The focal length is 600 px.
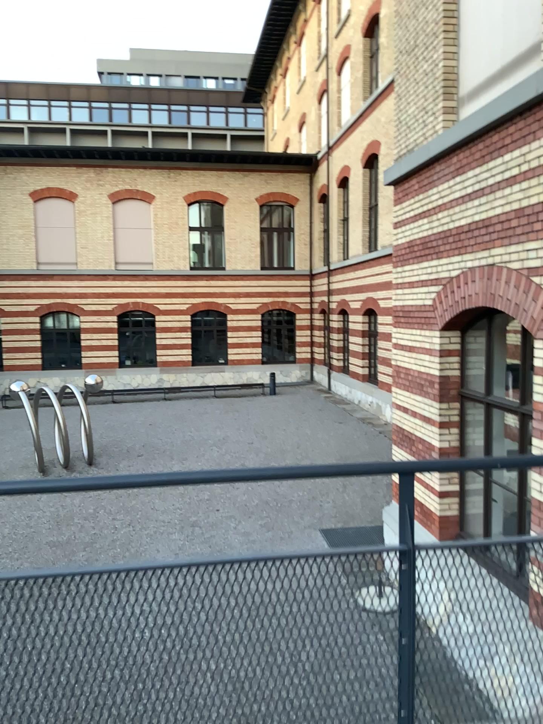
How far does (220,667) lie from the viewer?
145 cm

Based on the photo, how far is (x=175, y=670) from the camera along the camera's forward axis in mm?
1438

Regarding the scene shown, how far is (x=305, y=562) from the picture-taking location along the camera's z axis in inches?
57.8

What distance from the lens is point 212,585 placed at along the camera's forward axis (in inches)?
56.6

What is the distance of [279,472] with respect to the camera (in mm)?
1325

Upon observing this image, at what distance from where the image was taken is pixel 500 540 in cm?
153

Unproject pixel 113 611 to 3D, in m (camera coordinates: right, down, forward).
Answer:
(-0.37, 0.60, 1.40)

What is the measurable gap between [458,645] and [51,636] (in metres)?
1.01

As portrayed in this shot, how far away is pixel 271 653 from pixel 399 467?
0.55 m

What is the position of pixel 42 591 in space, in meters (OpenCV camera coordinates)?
(-0.53, 0.55, 1.38)

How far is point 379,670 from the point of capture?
59.9 inches

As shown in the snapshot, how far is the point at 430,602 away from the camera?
1.52 meters

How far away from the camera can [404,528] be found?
149 cm

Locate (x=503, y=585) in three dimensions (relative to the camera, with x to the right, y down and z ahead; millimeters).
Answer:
(600, 596, 1542)
